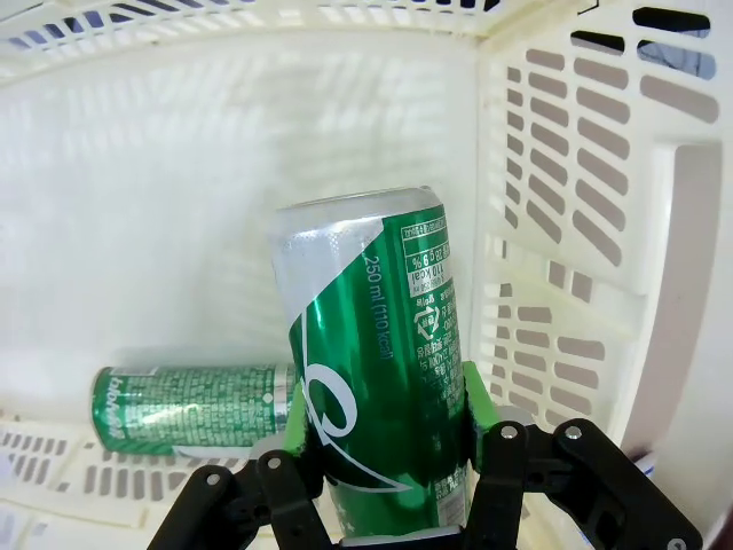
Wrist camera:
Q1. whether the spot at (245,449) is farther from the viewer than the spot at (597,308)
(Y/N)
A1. Y

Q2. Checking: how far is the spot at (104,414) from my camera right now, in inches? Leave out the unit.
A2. 7.4

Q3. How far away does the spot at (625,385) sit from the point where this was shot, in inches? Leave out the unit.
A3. 4.5

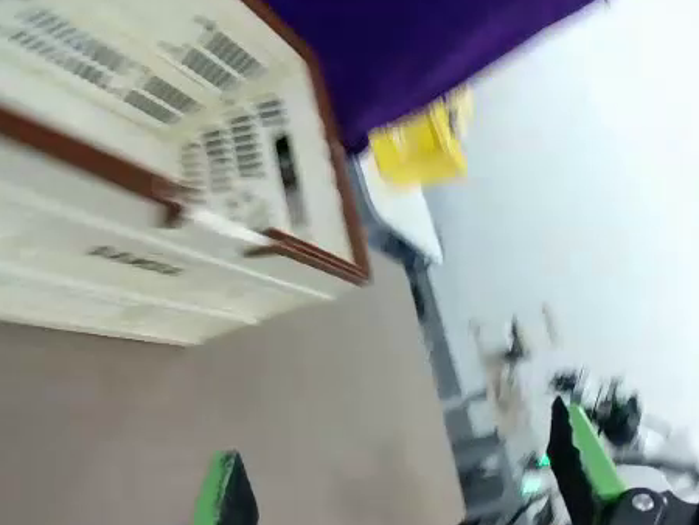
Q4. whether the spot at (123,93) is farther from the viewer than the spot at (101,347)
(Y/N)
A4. Y

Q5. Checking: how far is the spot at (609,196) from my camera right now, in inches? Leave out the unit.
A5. 158.7

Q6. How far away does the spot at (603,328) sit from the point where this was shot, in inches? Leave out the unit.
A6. 159.2

